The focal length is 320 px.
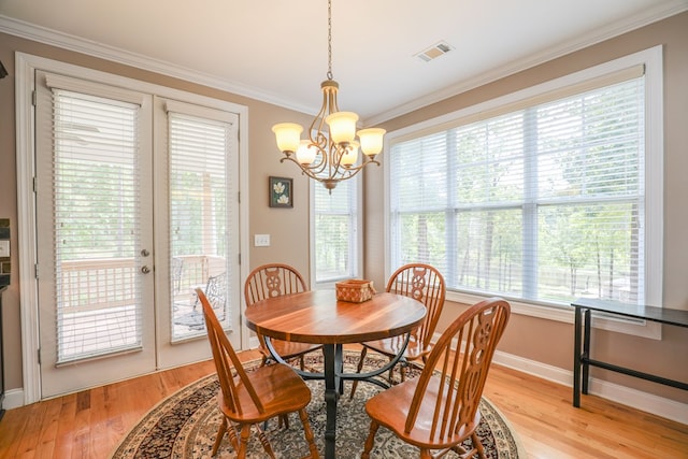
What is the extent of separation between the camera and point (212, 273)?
121 inches

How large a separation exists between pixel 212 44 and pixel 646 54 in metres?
3.07

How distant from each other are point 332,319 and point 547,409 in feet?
5.68

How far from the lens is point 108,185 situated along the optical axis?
2.57m

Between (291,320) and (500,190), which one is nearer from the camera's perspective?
(291,320)

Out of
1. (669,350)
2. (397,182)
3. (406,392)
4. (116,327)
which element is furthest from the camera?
(397,182)

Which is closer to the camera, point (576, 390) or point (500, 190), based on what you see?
point (576, 390)

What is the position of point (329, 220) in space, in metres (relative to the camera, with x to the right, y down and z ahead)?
(-0.18, -0.11, 4.00)

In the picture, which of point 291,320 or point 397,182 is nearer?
point 291,320

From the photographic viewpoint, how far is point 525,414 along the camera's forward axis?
2162 mm

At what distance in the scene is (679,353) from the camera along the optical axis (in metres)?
2.08

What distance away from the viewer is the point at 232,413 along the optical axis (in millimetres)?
1398

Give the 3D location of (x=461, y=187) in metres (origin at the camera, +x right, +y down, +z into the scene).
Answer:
(1.17, -0.42, 3.24)

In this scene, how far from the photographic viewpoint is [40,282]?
234 cm

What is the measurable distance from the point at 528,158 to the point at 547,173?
0.68ft

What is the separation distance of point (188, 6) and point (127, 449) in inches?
105

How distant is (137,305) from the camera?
270 centimetres

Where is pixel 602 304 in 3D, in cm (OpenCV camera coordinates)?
(175, 51, 219)

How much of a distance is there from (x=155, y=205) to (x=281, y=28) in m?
1.75

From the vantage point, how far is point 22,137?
7.39 feet

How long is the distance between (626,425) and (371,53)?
3119 millimetres

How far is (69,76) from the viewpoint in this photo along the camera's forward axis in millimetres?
2420

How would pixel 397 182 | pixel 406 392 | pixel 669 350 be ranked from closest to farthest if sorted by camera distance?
pixel 406 392 < pixel 669 350 < pixel 397 182
